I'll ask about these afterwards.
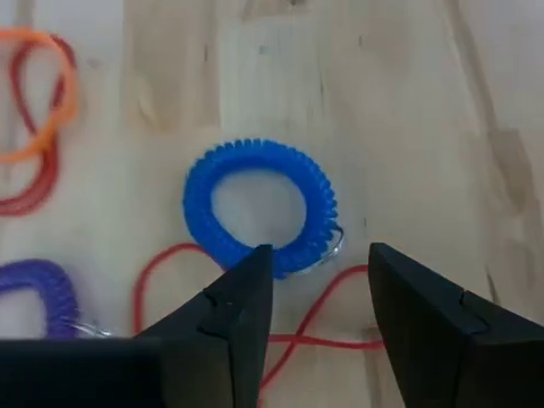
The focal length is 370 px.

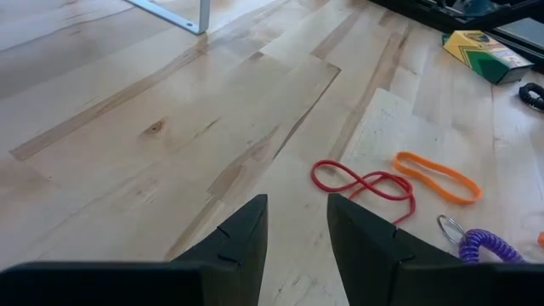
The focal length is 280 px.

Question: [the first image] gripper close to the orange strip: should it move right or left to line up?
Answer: Left.

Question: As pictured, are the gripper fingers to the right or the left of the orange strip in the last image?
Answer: Left.

